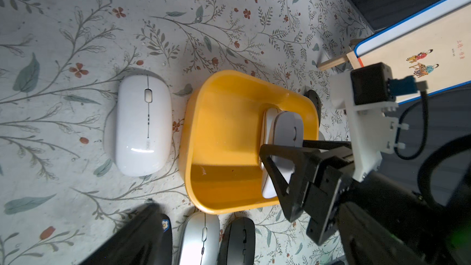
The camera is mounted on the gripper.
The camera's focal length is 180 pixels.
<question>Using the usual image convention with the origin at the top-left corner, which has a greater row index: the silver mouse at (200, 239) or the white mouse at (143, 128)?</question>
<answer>the silver mouse</answer>
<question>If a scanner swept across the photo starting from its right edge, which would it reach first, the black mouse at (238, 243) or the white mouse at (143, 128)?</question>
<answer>the black mouse</answer>
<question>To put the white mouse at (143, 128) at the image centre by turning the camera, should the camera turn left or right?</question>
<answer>left</answer>
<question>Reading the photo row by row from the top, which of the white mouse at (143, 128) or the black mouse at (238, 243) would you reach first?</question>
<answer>the white mouse</answer>
